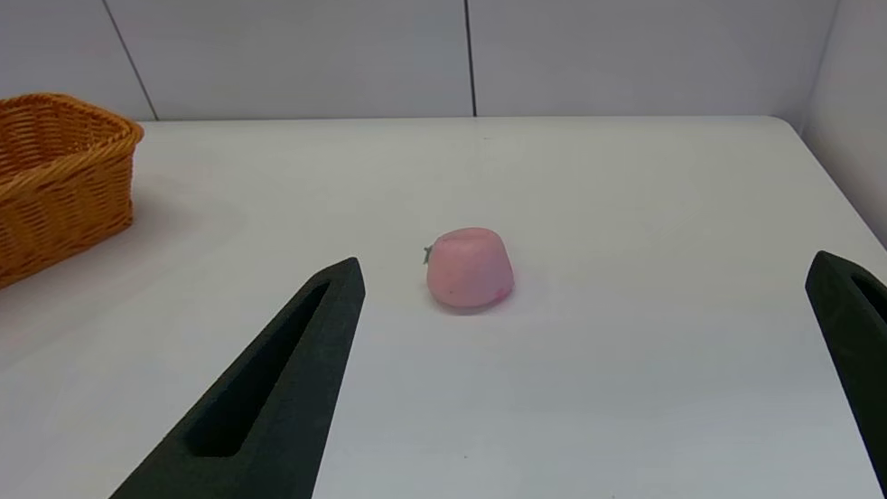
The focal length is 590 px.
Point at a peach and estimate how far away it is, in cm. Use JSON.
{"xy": [469, 268], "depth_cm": 42.6}
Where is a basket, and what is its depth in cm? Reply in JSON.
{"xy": [24, 176], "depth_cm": 45.8}
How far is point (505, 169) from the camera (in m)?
0.604
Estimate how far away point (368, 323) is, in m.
0.441
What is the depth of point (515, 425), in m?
0.365
